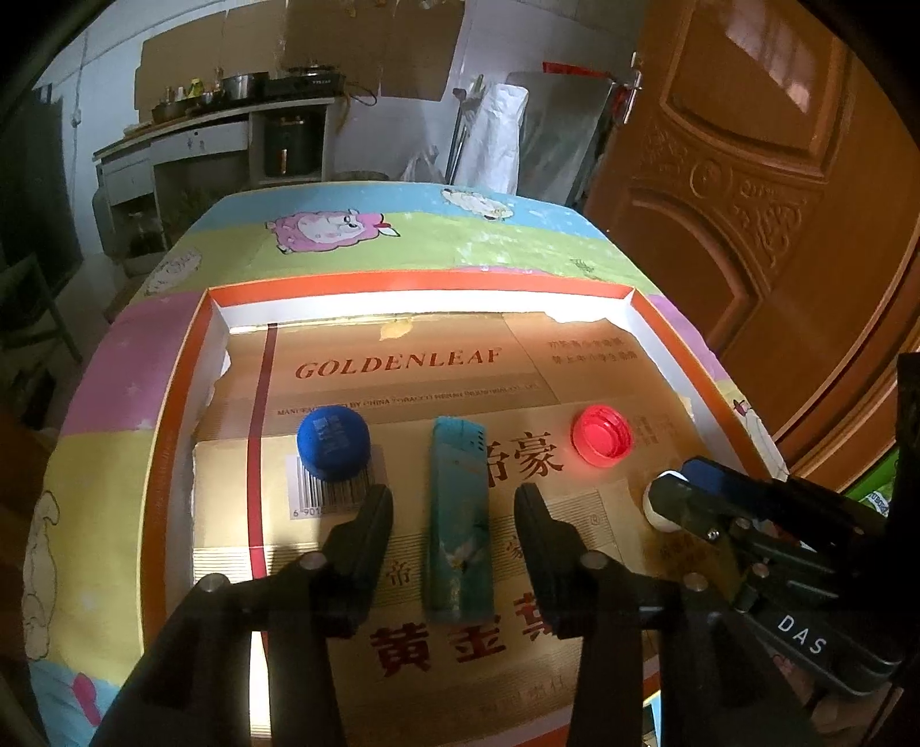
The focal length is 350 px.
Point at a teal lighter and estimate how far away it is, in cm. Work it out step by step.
Position in the image: (460, 518)
Endpoints: (428, 520), (489, 520)
Size in the image = 489 − 428 = 61 px
Real size ≈ 2.2 cm
Distance from the camera = focal length × real size / size in the image = 350 × 2.2 / 61 = 12.6 cm
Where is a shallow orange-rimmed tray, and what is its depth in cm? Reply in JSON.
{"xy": [173, 414], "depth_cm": 11.4}
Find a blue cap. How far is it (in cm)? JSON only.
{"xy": [332, 441], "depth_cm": 12.7}
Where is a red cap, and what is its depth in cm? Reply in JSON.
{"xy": [601, 441], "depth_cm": 16.5}
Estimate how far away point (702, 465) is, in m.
0.145
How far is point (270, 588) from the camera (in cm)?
6.6
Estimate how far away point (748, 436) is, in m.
0.162
